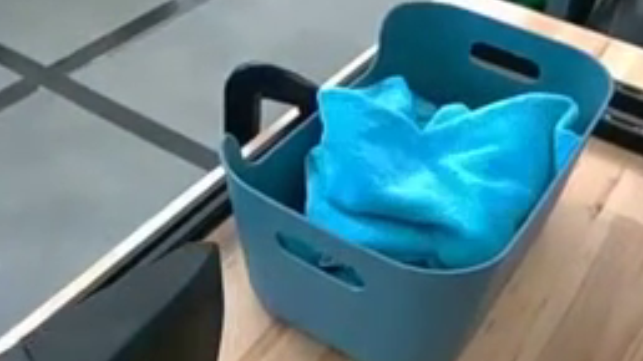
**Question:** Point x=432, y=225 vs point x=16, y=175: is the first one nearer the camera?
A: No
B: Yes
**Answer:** B

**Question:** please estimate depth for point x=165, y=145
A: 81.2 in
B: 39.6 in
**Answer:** A

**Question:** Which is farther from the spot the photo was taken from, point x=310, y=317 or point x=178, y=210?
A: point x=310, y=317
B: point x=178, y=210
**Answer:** B

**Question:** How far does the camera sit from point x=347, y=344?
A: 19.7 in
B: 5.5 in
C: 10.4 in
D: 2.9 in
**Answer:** A

